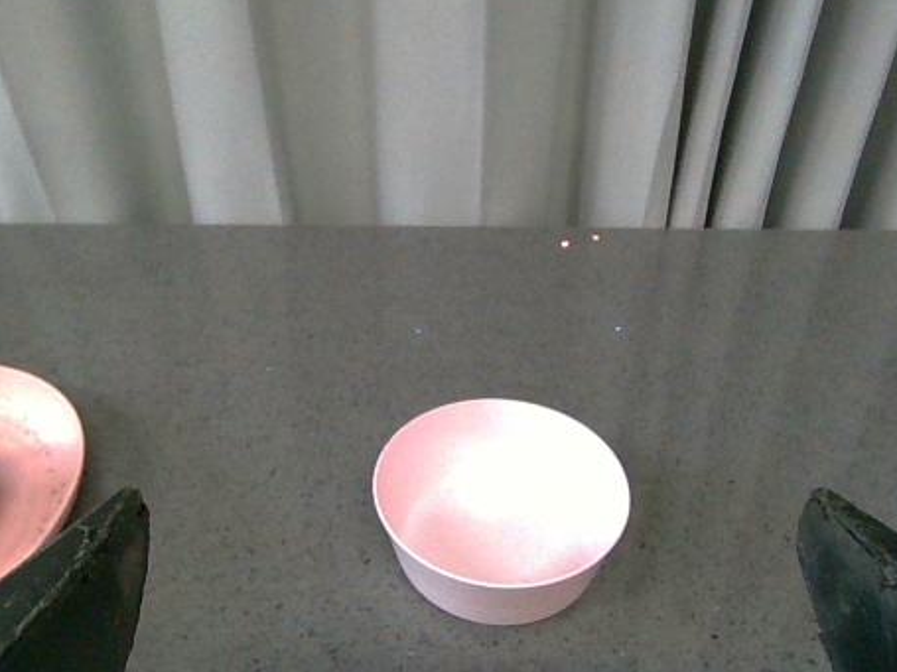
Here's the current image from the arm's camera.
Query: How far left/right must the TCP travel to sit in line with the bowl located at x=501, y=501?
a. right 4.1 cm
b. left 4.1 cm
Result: a
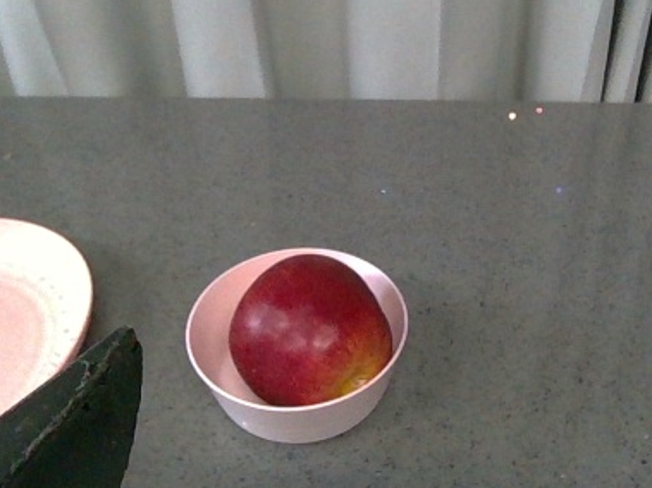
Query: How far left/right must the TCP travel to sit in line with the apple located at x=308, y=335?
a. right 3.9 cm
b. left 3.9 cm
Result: b
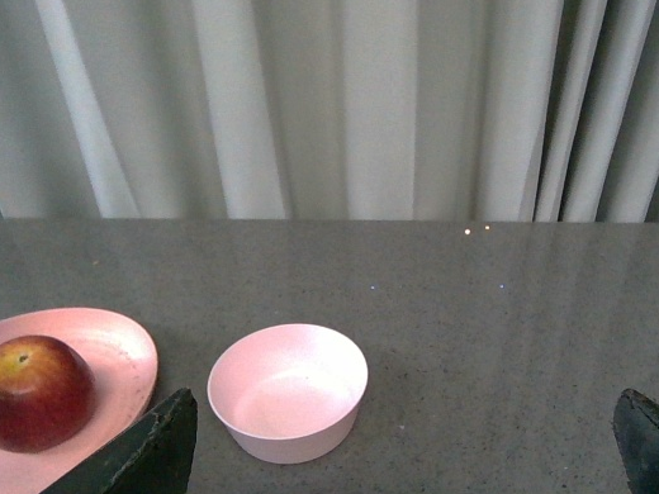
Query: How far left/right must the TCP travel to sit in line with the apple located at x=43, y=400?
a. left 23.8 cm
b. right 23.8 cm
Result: a
